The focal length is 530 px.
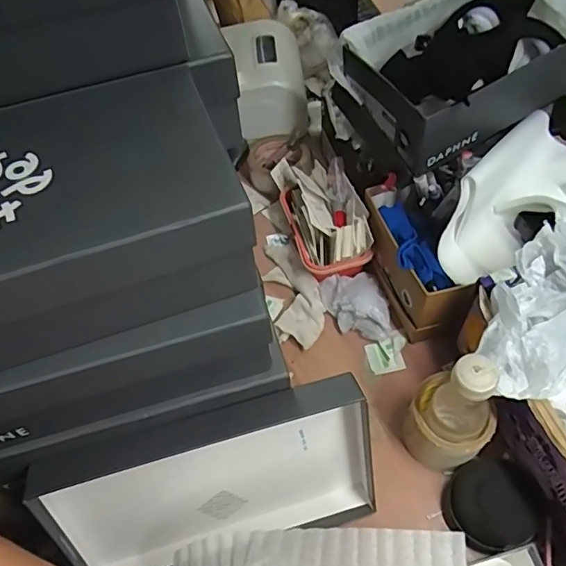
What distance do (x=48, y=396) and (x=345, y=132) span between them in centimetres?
52.8

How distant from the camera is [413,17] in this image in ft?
2.19

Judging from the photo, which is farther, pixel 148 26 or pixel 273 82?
pixel 273 82

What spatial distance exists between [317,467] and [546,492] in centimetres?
23.9

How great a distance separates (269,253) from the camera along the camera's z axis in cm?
79.4

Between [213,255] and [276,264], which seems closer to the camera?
[213,255]

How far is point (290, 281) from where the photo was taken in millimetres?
758

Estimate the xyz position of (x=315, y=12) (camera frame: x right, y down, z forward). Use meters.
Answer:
(0.062, -0.509, 1.028)

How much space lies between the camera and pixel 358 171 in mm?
744

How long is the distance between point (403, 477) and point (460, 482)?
0.225ft

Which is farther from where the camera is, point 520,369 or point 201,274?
point 520,369

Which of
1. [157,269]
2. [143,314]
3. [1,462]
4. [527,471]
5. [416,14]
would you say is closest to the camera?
[157,269]

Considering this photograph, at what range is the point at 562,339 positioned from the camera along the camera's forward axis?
489mm

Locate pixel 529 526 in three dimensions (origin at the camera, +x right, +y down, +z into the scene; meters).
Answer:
(0.254, 0.250, 0.532)

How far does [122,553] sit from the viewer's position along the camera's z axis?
0.55 metres

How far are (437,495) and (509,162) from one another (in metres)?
0.40

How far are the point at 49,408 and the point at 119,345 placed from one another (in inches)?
2.86

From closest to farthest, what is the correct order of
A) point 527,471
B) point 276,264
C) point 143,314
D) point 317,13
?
point 143,314 < point 527,471 < point 276,264 < point 317,13

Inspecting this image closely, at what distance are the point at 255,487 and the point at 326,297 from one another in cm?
27.7

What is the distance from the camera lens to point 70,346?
1.294ft

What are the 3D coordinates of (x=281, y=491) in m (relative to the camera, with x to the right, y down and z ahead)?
(-0.002, 0.229, 0.574)

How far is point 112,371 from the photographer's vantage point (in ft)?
1.30

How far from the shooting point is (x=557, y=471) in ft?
1.65
